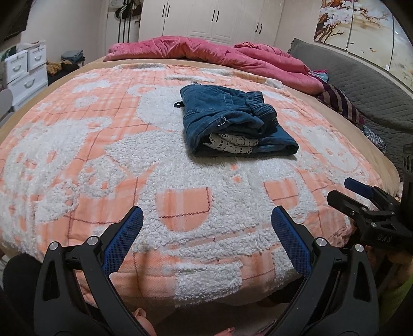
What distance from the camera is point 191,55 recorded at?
2.839 ft

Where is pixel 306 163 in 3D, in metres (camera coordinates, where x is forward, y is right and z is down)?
(0.243, 0.180, -0.003)

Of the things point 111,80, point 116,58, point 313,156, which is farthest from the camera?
point 116,58

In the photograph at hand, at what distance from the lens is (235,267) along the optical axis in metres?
0.12

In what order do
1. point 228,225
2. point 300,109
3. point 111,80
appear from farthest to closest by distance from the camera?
1. point 300,109
2. point 111,80
3. point 228,225

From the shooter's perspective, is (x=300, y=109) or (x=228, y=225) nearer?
(x=228, y=225)

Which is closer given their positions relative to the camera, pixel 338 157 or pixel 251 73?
pixel 338 157

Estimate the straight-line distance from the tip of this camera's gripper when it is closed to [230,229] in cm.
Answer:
3.9

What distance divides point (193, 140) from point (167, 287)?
160 millimetres

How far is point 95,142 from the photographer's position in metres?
0.19

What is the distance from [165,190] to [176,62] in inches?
35.24

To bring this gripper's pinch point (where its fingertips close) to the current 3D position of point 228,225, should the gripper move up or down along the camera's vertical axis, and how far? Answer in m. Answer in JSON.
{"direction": "down", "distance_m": 0.024}

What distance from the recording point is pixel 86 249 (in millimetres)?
54

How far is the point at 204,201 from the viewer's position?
6.30 inches

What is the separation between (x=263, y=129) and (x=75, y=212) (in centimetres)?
27.1

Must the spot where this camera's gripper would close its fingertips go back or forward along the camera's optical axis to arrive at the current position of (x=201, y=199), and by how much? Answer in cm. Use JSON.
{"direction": "forward", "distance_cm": 3.0}

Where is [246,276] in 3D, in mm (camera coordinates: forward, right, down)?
(122, 38, 107)

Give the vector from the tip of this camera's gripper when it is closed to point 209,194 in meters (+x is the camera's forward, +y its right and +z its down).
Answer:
(0.036, 0.004, -0.003)

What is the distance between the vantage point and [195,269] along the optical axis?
12.0 cm

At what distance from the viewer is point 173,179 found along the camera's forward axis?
0.562 feet

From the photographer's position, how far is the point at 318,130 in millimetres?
373

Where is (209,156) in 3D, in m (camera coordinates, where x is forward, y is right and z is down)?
(0.207, 0.005, -0.010)

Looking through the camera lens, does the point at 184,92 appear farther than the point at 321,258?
Yes

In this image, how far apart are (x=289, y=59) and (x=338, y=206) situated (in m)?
1.29

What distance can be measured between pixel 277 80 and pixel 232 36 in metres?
2.20

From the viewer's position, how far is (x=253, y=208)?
163 millimetres

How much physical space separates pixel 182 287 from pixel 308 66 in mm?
2164
